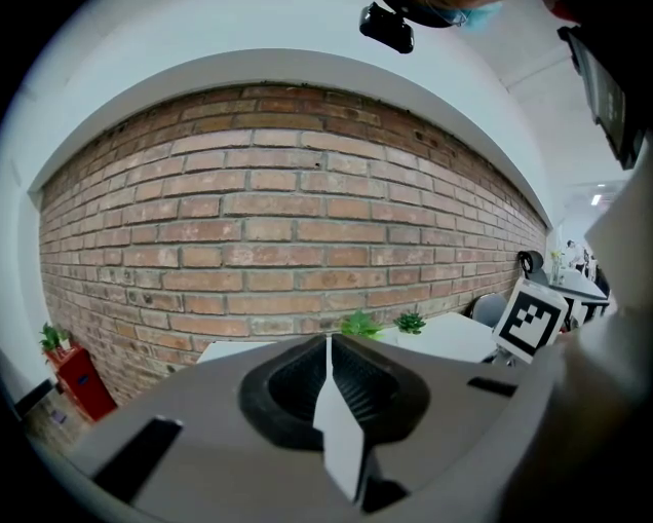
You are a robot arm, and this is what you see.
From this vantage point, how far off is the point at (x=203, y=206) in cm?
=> Approx. 29.3 cm
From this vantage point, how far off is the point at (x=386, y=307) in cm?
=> Approx. 41.3 cm
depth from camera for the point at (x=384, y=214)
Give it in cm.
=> Approx. 38.2 cm
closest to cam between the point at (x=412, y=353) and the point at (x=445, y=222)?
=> The point at (x=412, y=353)
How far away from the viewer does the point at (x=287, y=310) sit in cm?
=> Approx. 35.6 cm
